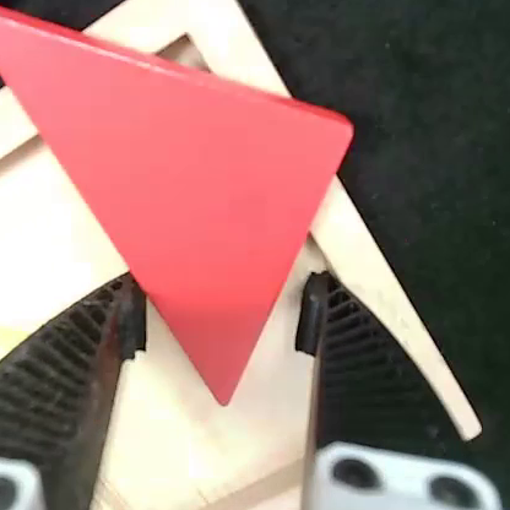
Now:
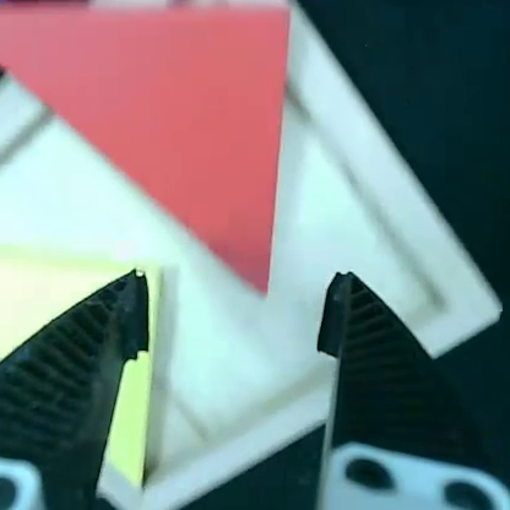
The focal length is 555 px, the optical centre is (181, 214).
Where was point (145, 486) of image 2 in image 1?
out of view
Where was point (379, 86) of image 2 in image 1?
[372, 183]
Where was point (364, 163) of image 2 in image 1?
[349, 266]
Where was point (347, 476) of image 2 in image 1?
on the gripper
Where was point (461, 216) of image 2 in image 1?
[448, 331]
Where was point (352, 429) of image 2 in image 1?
on the gripper
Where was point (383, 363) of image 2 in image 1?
on the gripper
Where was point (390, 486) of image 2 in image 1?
on the gripper
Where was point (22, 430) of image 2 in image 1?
on the gripper
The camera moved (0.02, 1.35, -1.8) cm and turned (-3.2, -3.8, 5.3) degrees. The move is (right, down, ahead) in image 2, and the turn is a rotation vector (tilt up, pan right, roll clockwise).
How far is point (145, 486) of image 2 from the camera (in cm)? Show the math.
Match in image 1: out of view, so can't triangulate
Depth ≈ 17.7 cm
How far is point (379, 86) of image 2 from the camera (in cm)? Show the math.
Match in image 1: (372, 183)
Lens distortion: small
With the camera's turn undone = (372, 183) rotated by (3.2, 3.8, -5.3) degrees = (410, 131)
Parallax in y = 131 - 86 = 45 px
Pixels from centre = 131 - 214 = -83 px
Depth = (focal length · move down - pixels from centre · move ahead) / parallax = (555 · 1.35 - (-83) · (-1.8)) / 45 = (749.25 - 149.4) / 45 = 599.85 / 45 = 13.3 cm
